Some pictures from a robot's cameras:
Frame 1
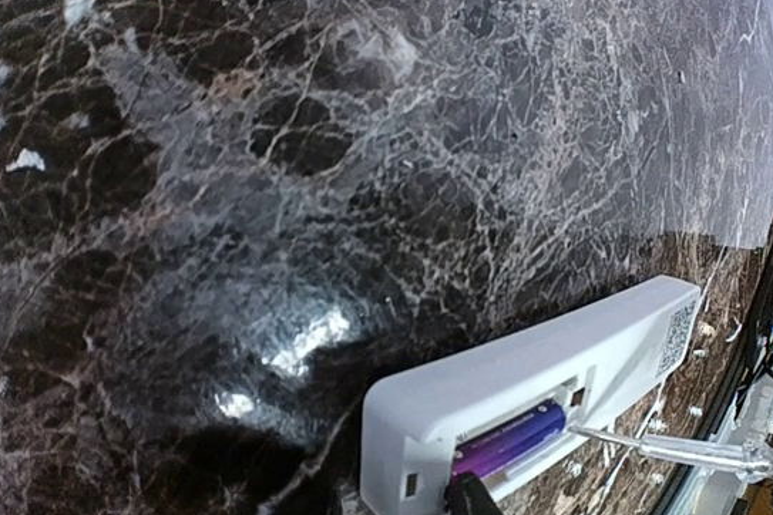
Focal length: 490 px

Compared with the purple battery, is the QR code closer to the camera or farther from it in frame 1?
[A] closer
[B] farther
[B] farther
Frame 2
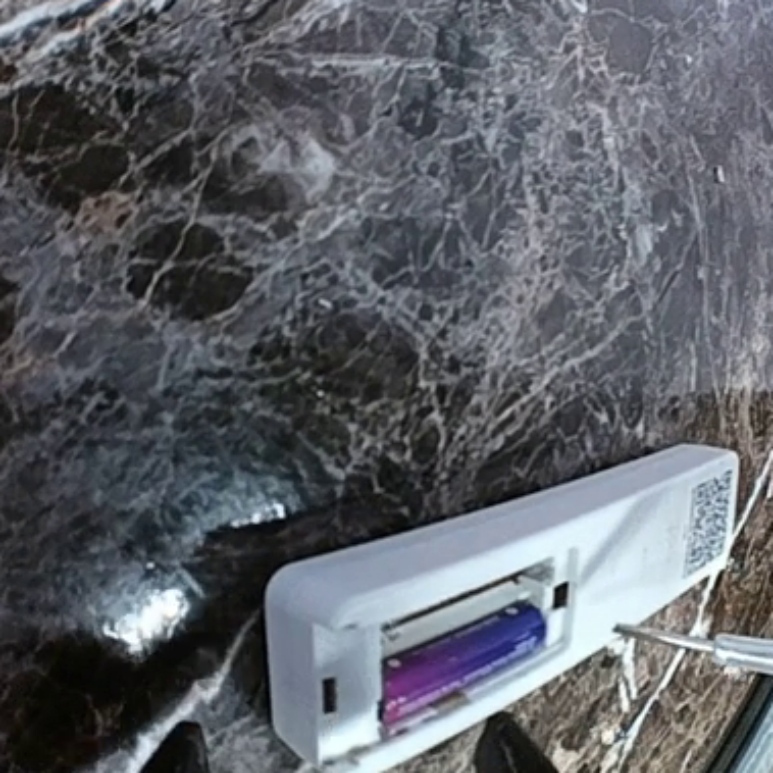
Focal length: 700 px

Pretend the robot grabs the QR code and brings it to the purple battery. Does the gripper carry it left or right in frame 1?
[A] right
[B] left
[B] left
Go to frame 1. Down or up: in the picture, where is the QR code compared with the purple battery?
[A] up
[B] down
[A] up
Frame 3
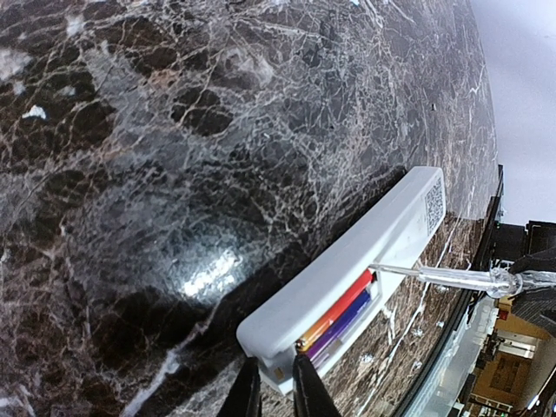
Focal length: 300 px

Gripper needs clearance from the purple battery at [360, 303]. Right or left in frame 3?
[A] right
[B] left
[B] left
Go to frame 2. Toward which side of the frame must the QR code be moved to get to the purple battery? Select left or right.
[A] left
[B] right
[A] left
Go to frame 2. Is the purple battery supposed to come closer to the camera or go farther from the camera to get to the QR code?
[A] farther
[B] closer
[A] farther
